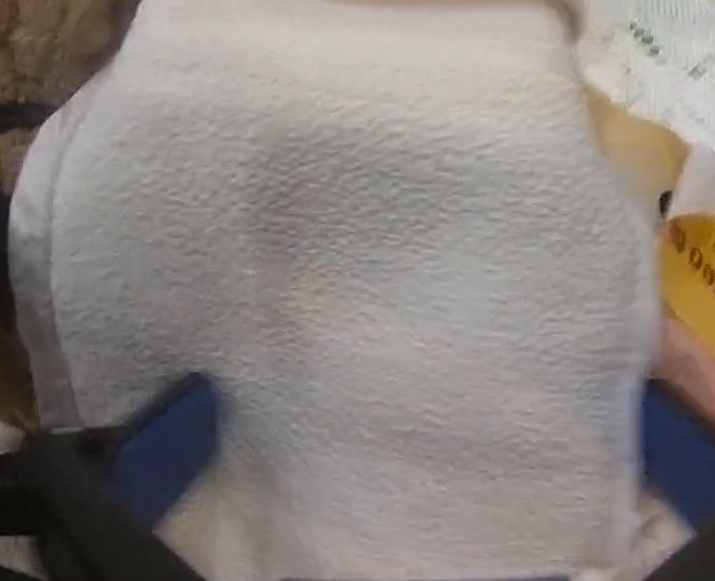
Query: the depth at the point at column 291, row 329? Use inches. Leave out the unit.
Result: 5.5
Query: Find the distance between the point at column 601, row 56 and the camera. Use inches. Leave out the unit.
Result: 9.2
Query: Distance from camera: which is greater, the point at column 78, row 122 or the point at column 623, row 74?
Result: point at column 623, row 74
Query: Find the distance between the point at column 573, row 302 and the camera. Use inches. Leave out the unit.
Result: 4.8
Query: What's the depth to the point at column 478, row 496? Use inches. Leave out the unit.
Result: 5.1
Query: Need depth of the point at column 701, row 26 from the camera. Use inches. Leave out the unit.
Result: 9.3
